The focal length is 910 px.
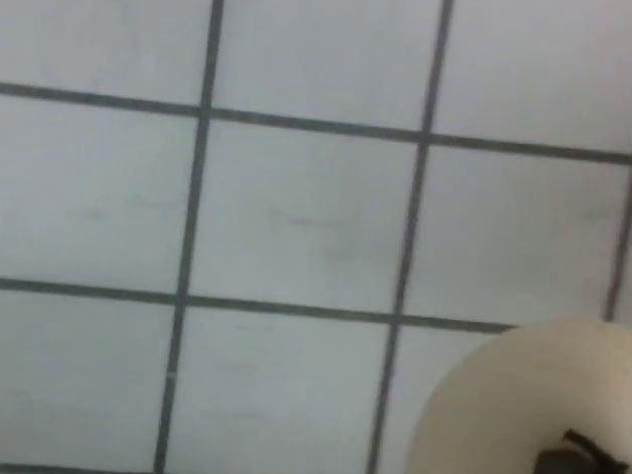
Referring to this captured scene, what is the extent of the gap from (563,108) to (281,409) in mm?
91

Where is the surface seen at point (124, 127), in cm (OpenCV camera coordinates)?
(-4.1, -2.3, 19.2)

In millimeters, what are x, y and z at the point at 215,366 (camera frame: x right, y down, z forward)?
(-22, 28, 199)

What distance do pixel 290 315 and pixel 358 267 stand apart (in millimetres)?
18

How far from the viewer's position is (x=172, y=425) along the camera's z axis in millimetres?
198

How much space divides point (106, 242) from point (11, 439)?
0.048 metres

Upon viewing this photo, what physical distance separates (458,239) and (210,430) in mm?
70

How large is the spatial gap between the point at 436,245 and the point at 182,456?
0.073m

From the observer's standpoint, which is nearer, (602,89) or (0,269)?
(0,269)

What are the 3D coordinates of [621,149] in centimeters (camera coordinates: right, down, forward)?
(6.8, -1.9, 21.2)

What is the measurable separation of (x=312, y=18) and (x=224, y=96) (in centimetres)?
2.5

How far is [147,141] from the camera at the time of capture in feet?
0.635

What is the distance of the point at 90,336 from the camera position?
19.4 centimetres

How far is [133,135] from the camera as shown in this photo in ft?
0.633

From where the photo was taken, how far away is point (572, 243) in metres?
0.212

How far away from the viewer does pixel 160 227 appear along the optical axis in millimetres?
195

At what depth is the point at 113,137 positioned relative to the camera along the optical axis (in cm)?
19.2

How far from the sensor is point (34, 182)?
0.623 feet

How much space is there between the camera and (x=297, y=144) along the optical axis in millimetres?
199
